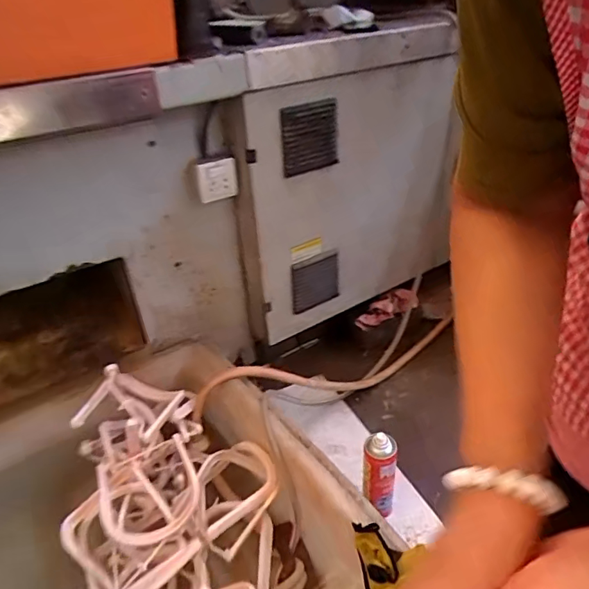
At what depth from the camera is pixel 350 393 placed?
1.326m

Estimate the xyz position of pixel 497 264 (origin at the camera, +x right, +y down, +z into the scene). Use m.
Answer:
(0.138, -0.020, 0.328)

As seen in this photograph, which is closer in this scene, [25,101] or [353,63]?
[25,101]

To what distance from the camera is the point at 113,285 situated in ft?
3.836

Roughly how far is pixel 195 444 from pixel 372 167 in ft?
2.683

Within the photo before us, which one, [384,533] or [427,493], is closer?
[384,533]

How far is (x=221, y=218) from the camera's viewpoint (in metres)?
1.177

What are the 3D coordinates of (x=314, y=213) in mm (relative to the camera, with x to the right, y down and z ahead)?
(53, -213, 1273)

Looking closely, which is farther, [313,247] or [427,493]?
[313,247]

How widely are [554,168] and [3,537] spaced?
1157 mm

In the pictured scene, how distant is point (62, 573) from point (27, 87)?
918 millimetres

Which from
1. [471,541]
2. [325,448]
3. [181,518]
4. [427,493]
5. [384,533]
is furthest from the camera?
[325,448]

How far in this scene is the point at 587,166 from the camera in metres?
0.237

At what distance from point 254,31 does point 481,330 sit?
100.4 centimetres

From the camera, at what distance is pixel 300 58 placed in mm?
1042

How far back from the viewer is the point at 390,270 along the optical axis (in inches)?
59.42

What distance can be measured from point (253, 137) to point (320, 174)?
21.1 cm

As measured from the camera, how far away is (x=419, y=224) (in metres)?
1.469

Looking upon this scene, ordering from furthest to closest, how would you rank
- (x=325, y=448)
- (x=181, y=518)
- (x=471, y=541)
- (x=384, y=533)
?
(x=325, y=448), (x=181, y=518), (x=384, y=533), (x=471, y=541)

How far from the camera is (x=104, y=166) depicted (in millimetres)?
1054

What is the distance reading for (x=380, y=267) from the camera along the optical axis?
1.481m

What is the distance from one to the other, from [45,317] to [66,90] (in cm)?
59.5

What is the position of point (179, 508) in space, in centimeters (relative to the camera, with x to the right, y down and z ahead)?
(-22.4, 41.5, 93.5)
